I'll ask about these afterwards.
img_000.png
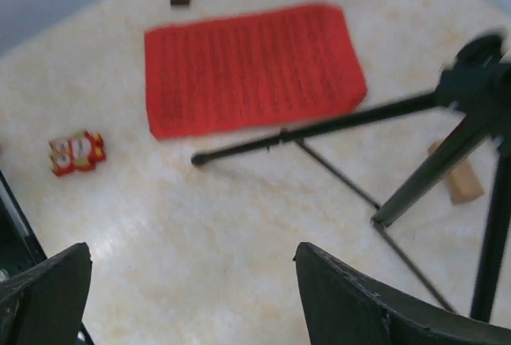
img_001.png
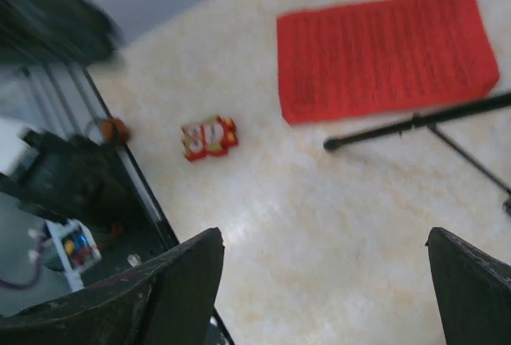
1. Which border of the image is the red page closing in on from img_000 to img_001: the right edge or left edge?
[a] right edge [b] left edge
a
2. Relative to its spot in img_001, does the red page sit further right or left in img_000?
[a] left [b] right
a
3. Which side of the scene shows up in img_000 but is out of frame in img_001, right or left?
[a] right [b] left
a
